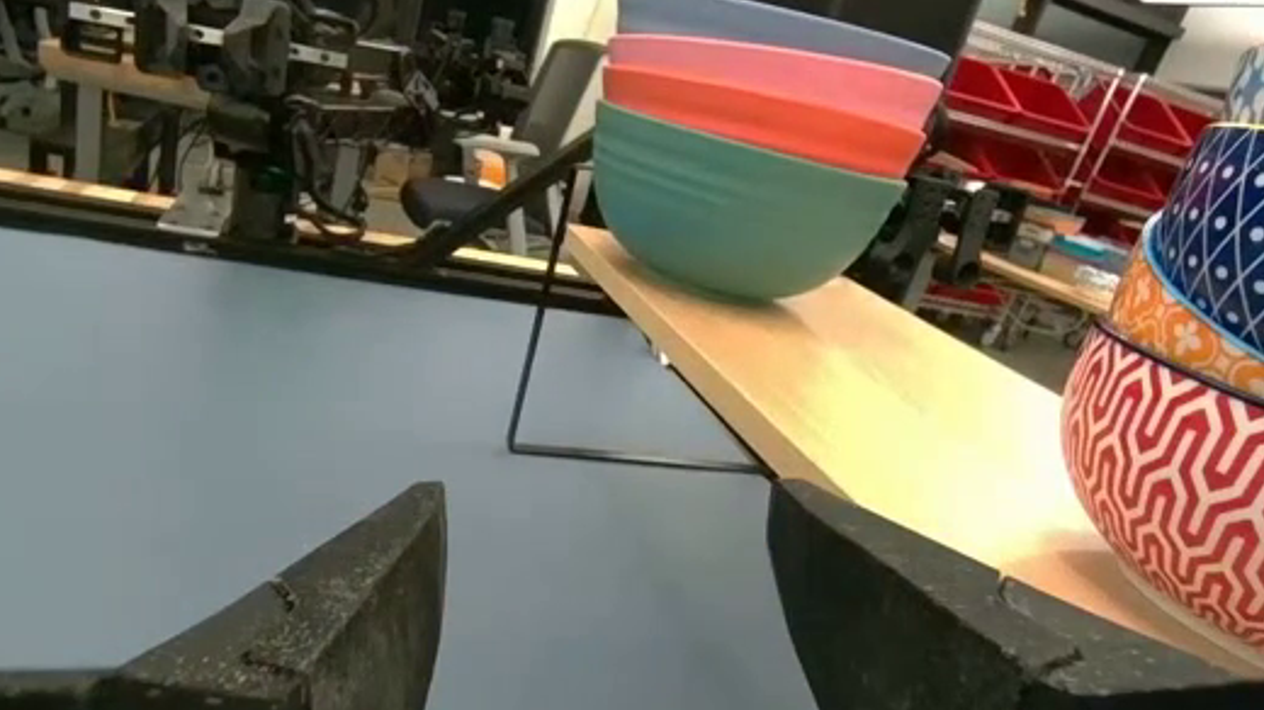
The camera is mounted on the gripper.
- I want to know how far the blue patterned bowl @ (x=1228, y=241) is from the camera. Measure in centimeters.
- 15.3 centimeters
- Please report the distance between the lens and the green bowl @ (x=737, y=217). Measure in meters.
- 0.313 meters
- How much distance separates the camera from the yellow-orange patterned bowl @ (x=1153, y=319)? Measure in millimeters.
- 169 millimeters
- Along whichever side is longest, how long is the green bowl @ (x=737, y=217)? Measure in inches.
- 4.6 inches
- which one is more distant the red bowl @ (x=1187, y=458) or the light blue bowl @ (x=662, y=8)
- the light blue bowl
